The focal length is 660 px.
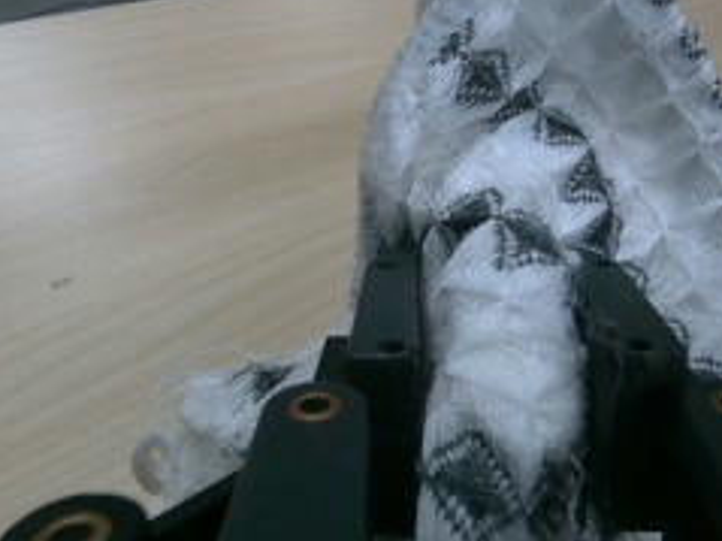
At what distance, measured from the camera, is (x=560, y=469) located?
0.245 feet

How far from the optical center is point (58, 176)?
0.327 m

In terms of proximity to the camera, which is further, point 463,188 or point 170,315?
point 170,315

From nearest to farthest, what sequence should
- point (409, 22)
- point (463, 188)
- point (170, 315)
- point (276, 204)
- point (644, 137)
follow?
point (463, 188) → point (644, 137) → point (170, 315) → point (276, 204) → point (409, 22)

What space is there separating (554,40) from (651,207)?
0.037 meters

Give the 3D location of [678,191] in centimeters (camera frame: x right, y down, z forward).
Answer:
(6.1, -1.5, 12.0)

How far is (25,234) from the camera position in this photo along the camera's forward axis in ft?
0.994

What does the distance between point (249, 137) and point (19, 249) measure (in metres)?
0.123

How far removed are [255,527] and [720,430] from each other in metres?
0.046

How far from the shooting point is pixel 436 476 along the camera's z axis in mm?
73

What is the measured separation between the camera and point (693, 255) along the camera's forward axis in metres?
0.119

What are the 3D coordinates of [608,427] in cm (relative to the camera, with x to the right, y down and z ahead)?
(3.0, 1.9, 7.6)

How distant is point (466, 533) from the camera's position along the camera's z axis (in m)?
0.070

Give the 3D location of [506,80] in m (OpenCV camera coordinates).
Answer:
(0.025, -0.033, 0.111)

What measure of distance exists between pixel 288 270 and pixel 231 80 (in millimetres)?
150

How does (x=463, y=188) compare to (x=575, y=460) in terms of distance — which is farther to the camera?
(x=463, y=188)

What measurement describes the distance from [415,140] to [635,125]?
1.72 inches

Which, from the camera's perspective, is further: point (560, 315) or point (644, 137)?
point (644, 137)

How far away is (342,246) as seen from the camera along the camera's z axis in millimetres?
314

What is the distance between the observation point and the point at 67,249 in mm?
300

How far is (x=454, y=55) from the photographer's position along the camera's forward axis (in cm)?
11.1

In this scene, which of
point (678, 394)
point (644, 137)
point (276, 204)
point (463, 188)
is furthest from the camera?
point (276, 204)

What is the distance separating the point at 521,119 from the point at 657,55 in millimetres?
28
